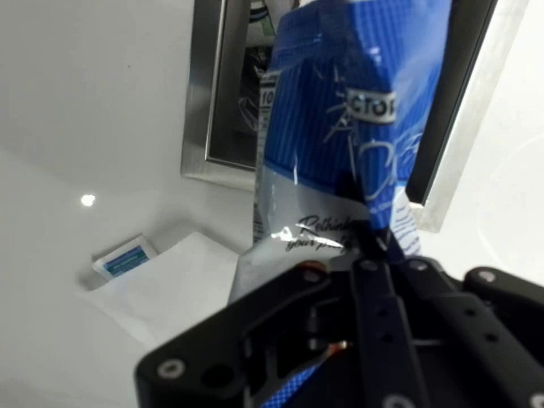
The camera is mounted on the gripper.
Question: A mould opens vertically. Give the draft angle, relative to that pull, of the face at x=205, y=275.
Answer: 73 deg

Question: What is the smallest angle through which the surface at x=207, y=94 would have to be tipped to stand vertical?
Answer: 85 deg

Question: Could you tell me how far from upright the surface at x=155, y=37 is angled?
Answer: 90 deg

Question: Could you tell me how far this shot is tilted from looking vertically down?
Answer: 25 deg

